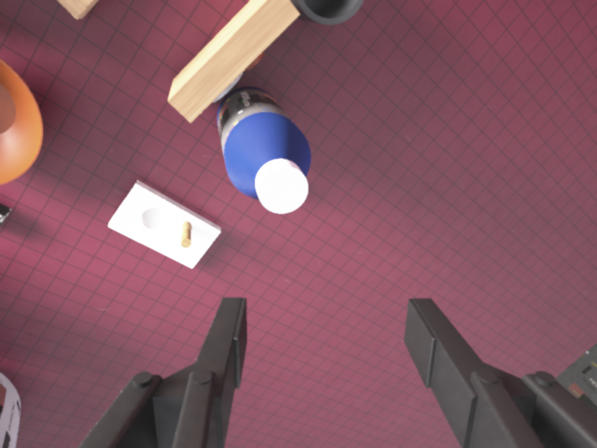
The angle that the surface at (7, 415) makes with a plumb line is 11°.
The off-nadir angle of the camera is 31°.
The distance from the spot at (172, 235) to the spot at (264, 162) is 0.205 m.
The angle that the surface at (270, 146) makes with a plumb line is 27°.
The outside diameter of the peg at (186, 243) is 0.010 m.
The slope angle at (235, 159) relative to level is 63°.
